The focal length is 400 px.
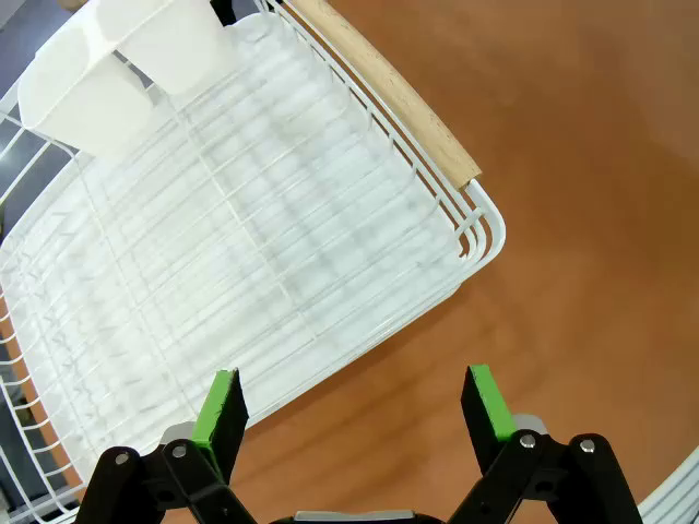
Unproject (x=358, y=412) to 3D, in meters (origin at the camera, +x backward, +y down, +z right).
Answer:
(-0.279, 0.106, 0.007)

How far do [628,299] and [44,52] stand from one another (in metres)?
0.493

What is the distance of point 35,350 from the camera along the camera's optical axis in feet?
1.042

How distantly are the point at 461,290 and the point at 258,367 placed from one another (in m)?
0.162

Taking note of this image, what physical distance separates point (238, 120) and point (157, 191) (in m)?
0.095

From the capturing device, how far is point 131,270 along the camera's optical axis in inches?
12.40

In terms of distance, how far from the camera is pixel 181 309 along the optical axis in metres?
0.304

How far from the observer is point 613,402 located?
0.255m

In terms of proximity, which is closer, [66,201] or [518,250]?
[518,250]

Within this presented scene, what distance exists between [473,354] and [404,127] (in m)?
0.176

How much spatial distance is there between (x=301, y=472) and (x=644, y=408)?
288 millimetres

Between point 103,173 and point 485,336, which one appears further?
point 103,173

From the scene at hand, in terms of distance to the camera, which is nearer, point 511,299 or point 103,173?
point 511,299

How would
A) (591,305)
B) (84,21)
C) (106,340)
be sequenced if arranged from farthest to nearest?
1. (106,340)
2. (591,305)
3. (84,21)

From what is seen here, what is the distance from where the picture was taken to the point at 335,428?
0.279 metres

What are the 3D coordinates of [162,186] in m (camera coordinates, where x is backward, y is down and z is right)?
(-0.320, -0.072, -0.166)

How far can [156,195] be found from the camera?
31.9 centimetres

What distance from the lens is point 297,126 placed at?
309 mm

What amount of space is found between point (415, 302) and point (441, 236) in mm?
54

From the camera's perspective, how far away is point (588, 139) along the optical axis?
0.913ft

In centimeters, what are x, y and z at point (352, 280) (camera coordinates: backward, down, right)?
(-28.9, 0.9, 0.2)

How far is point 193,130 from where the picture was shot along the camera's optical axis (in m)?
0.322

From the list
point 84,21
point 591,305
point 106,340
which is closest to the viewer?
point 84,21
